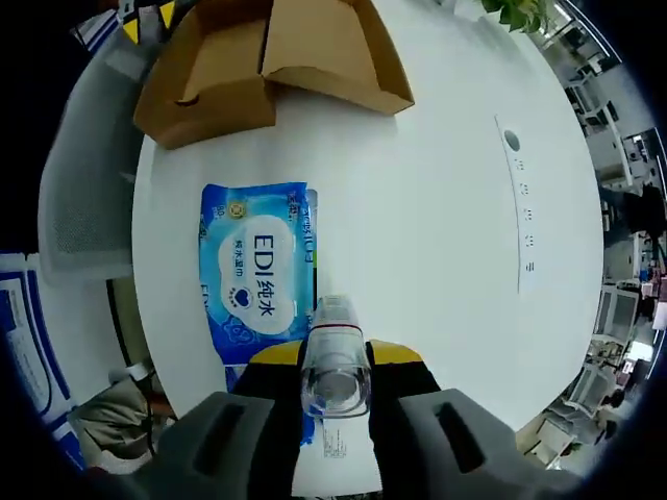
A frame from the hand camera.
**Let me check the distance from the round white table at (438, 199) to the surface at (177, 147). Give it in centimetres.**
Straight line: 33.8 centimetres.

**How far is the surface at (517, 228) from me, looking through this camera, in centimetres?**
Roughly 24.8 centimetres from the viewpoint.

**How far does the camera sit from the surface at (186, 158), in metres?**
I'd estimate 0.218 metres.

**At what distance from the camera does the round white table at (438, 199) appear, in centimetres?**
Somewhere near 23.8 centimetres.

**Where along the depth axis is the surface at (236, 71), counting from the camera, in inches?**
I'd estimate 5.1 inches.

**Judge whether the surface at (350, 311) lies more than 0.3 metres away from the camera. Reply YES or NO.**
NO.

